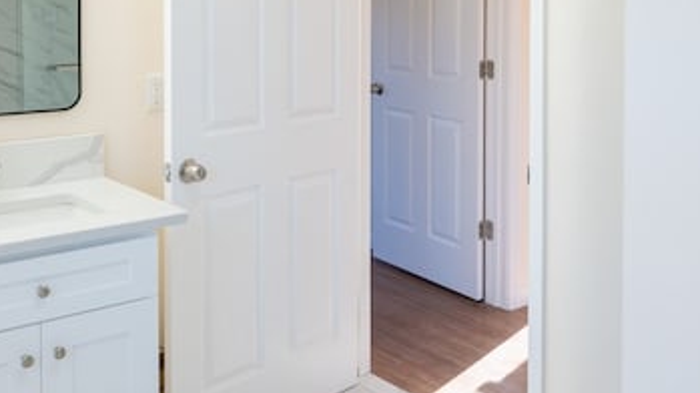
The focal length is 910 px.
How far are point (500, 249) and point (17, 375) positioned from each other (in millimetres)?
2458

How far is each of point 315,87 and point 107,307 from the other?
1.03 m

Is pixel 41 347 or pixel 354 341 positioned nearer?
pixel 41 347

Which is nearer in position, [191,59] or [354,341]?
[191,59]

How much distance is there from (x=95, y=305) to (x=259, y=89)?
2.80 ft

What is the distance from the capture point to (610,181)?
7.70 feet

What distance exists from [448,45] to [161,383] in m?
2.05

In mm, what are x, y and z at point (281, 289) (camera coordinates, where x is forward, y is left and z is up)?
(2860, 214, -290)

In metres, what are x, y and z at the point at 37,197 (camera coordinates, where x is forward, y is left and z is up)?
(2.41, 0.83, 0.00)

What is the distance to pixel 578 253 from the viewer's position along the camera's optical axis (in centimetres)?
244

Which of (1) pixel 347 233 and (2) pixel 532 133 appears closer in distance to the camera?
(2) pixel 532 133

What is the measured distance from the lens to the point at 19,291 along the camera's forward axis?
2010 millimetres

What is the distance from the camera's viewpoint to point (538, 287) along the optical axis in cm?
254

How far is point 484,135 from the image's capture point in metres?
3.98

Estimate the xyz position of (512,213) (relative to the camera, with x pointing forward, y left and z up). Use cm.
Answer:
(400, -71, -7)

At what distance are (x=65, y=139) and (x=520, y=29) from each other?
2107 mm

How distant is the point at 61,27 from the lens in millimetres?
2513

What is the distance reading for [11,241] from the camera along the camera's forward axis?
6.40 ft

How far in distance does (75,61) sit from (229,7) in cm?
46

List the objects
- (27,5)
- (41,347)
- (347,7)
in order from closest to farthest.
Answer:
(41,347) < (27,5) < (347,7)

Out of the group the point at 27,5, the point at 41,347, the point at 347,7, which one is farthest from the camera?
the point at 347,7

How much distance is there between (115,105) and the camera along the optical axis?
265 cm

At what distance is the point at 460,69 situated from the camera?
4.02 metres
